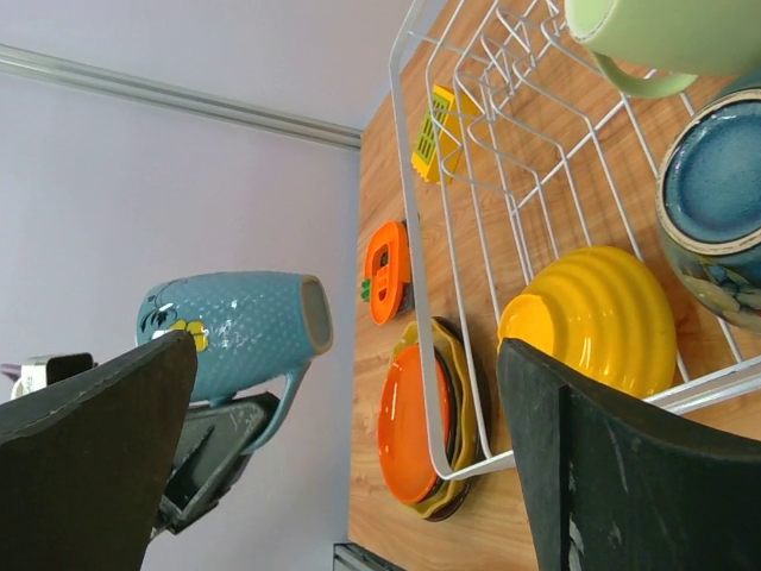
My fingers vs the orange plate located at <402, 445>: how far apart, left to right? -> Approximately 4.4 cm to the right.
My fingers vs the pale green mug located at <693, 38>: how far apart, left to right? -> Approximately 13.9 cm to the right.
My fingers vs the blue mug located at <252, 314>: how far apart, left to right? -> Approximately 6.0 cm to the left.
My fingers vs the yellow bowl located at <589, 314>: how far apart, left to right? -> Approximately 12.9 cm to the right.
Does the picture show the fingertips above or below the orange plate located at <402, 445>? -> The fingertips appear above the orange plate located at <402, 445> in the picture.
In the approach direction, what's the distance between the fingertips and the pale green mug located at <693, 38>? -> Around 12.6 cm to go.
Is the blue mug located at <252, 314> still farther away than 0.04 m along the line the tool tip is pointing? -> Yes.
